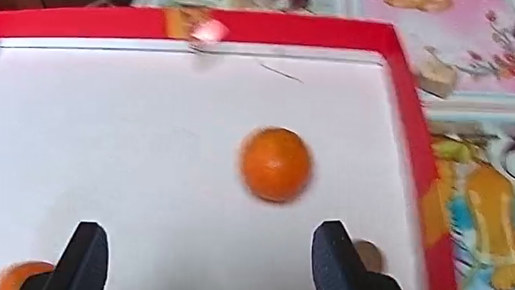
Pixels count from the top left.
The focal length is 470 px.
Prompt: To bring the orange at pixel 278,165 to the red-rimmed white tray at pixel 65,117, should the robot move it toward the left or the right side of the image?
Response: Left.

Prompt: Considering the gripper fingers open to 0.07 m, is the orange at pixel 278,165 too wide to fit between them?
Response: No.

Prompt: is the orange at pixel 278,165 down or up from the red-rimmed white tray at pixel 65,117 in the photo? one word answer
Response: Down.

